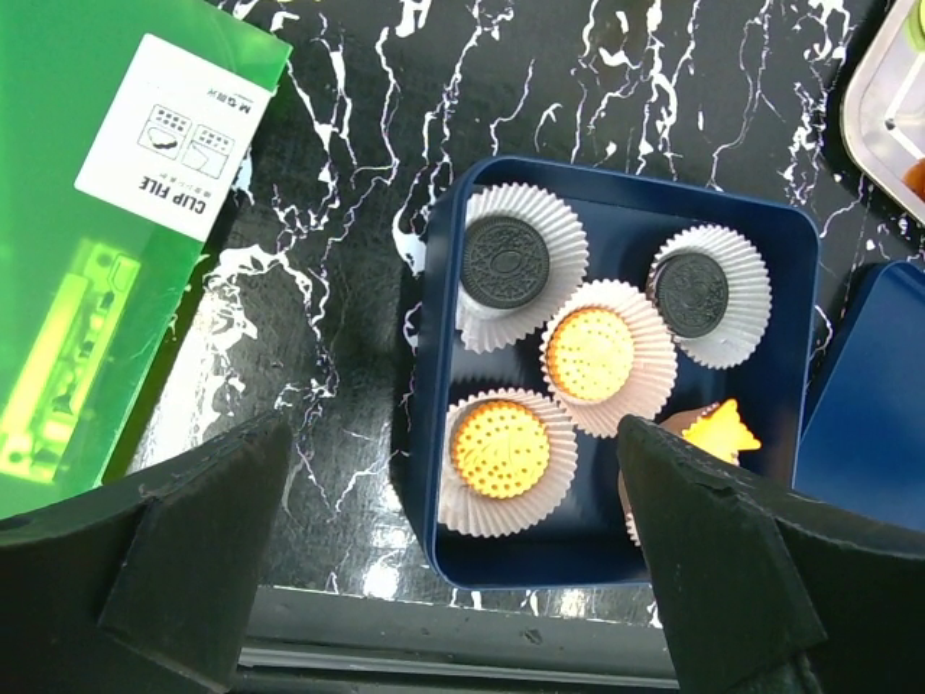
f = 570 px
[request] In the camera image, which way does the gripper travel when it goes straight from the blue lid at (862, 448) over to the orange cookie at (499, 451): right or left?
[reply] left
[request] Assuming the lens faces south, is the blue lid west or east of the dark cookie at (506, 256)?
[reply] west
